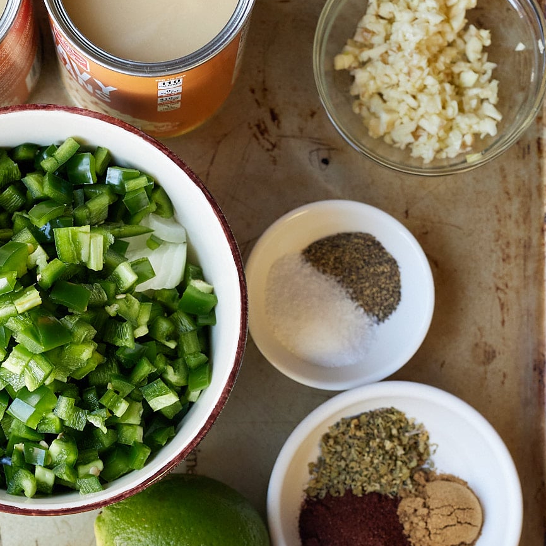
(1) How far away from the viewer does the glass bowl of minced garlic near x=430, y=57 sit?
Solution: 21.6 in
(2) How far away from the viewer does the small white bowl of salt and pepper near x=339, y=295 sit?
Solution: 22.1 in
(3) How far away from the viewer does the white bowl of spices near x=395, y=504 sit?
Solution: 21.8 in
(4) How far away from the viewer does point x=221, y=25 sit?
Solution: 19.6 in
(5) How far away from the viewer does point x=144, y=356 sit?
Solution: 19.7 in
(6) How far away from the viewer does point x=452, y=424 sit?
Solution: 21.9 in
